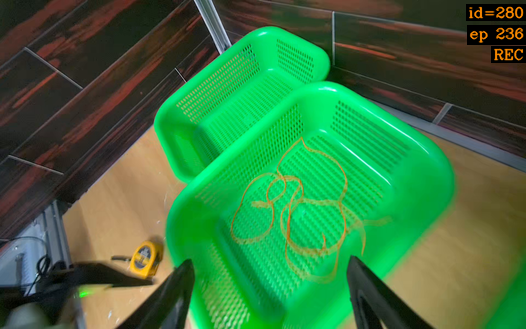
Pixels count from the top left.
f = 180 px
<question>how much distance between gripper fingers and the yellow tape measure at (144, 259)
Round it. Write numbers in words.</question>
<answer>sixteen inches</answer>
